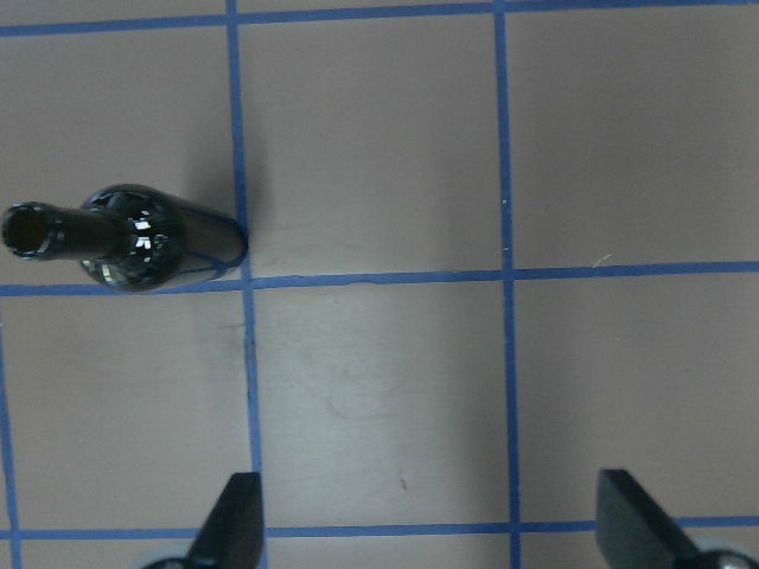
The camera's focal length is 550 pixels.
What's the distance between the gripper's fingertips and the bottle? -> That's about 25.3 centimetres.
